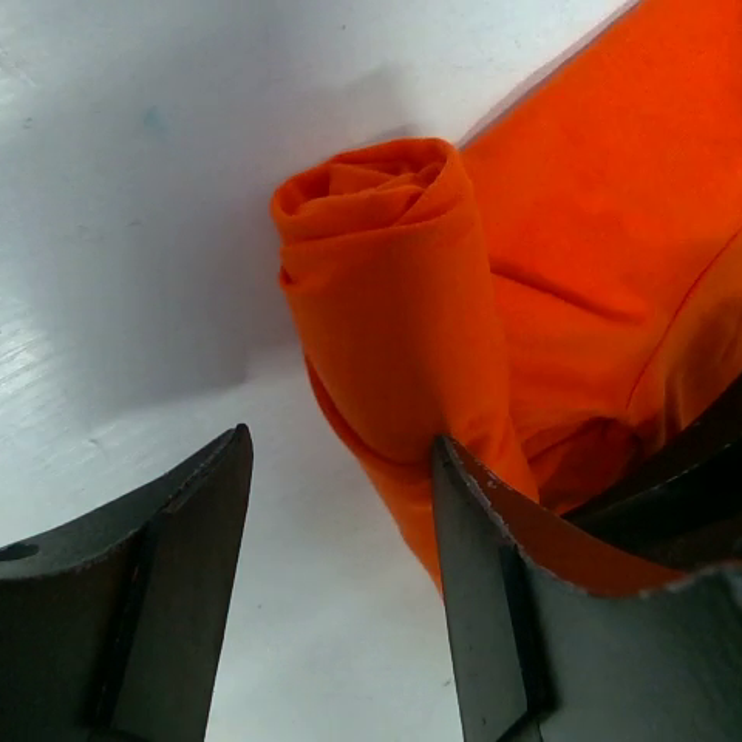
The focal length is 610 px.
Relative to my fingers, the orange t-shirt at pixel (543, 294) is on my right.
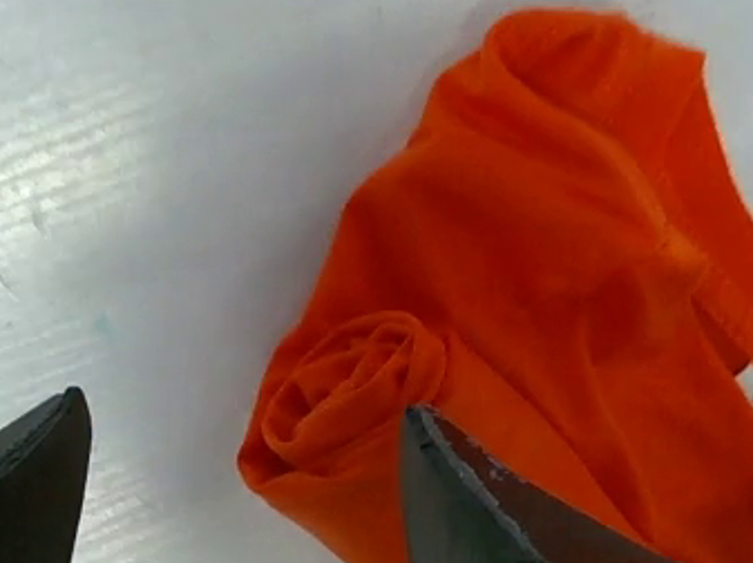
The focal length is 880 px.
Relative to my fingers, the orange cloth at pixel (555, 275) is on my right.
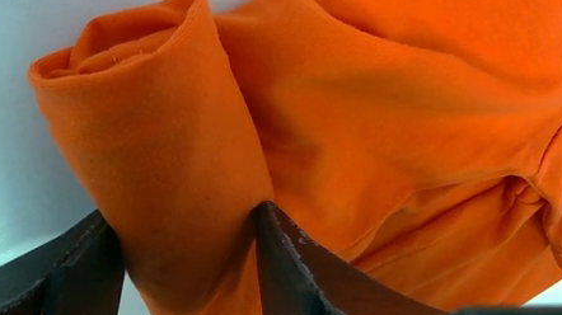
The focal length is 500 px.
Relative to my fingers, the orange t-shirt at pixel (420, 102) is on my right.
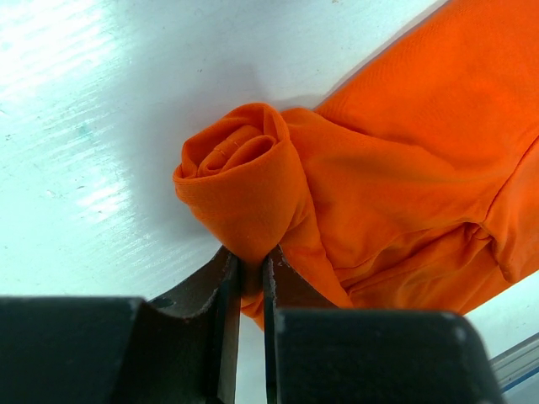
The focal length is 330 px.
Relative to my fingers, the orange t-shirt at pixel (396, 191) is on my right.
